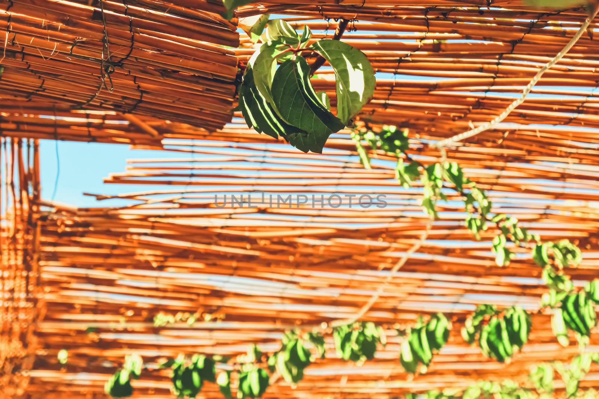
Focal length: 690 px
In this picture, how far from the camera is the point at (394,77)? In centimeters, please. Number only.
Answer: 95.1
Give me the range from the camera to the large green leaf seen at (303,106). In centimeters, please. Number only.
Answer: 65.4
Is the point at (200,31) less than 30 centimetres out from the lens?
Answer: No
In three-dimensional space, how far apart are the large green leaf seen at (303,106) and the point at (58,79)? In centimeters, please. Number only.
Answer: 30.7
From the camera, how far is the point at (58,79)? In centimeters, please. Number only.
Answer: 78.2
